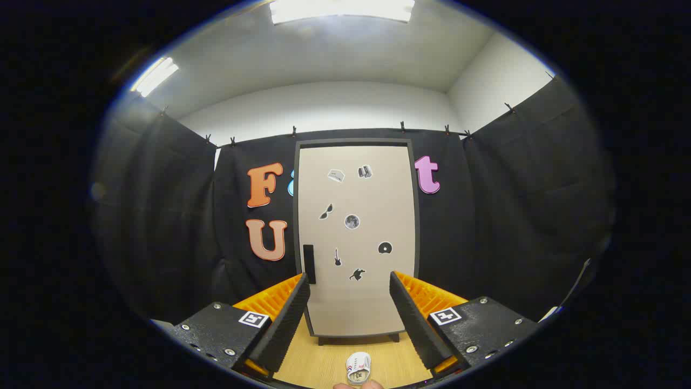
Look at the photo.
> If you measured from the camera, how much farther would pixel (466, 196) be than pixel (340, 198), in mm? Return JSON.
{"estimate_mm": 511}
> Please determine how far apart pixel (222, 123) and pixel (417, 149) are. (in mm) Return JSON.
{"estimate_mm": 2286}
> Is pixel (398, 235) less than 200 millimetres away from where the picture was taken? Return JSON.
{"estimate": false}
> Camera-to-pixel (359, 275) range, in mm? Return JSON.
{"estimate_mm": 466}
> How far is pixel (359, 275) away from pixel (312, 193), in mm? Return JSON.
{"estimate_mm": 304}
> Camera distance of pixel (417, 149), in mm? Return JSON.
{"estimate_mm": 1092}
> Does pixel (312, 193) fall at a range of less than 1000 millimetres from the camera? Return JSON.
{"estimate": true}
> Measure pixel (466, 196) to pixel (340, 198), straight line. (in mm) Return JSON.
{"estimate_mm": 956}
